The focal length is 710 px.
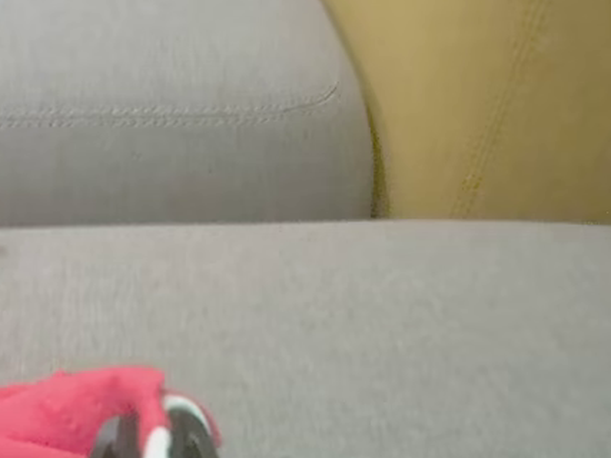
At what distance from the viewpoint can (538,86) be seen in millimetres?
451

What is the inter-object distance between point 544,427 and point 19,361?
0.565 ft

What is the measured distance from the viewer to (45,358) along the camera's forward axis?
0.737 feet

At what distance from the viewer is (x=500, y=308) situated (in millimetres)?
293

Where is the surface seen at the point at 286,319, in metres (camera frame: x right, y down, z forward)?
(-0.006, 0.033, 0.265)

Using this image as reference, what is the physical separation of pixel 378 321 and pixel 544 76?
0.761ft

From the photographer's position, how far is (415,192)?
52.7 cm

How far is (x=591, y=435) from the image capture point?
0.240 m

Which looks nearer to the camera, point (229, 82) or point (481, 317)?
point (481, 317)

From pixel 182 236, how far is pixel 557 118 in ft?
0.818

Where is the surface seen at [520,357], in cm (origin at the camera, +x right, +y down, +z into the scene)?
(7.5, 4.6, 26.7)

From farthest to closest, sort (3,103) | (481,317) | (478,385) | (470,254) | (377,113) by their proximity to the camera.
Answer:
(377,113) → (3,103) → (470,254) → (481,317) → (478,385)

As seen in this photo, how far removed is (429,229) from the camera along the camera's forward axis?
353 millimetres

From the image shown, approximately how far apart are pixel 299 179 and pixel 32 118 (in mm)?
185

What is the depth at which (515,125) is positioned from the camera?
0.467m

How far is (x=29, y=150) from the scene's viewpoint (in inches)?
17.74

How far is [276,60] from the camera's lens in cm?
52.6

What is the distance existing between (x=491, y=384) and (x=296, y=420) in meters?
0.071

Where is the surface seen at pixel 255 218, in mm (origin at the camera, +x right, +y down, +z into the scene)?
(-35, -7, 504)

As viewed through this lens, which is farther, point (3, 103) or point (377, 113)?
point (377, 113)

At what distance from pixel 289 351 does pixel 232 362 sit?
22 millimetres

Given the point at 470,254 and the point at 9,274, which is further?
the point at 470,254

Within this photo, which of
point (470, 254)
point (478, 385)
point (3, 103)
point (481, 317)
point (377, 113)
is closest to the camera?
point (478, 385)
